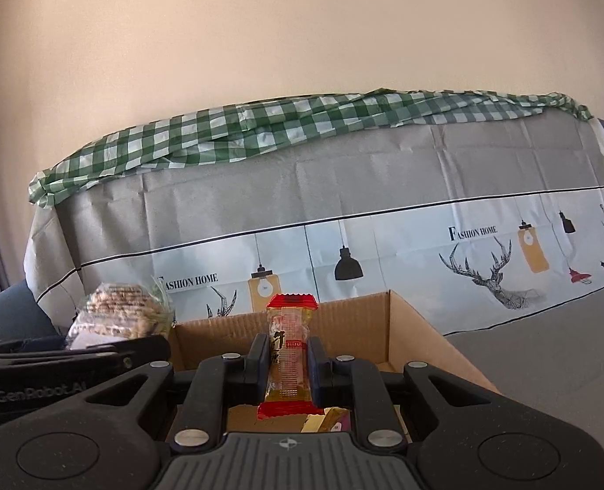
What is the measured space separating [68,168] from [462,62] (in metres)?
1.085

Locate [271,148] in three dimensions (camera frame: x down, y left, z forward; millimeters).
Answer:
(-194, 59, 638)

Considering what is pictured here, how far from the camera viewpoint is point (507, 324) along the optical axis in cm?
47.5

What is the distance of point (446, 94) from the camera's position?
0.694 m

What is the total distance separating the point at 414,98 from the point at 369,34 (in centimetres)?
27.4

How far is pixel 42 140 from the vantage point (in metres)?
0.719

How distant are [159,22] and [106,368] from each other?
37.91 inches

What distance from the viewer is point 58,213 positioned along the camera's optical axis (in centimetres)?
58.1

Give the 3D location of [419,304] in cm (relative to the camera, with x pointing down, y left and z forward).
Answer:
(11.3, -22.9, 59.9)

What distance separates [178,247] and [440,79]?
2.664 feet

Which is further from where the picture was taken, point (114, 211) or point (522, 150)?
point (522, 150)

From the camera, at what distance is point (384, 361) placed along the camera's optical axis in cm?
40.8

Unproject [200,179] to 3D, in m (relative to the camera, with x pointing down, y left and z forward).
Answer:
(-0.135, 0.204, 0.633)

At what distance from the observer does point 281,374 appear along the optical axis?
0.122 metres

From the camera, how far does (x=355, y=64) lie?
2.524 feet

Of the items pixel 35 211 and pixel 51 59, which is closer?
pixel 35 211

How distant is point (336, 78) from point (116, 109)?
593 millimetres

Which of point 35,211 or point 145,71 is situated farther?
point 145,71

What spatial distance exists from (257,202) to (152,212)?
22.1 centimetres

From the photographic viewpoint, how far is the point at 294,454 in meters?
0.051

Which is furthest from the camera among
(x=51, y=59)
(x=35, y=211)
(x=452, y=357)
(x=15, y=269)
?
(x=15, y=269)

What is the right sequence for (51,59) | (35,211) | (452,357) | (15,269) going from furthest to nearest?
(15,269), (51,59), (35,211), (452,357)

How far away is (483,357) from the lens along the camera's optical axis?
411 millimetres
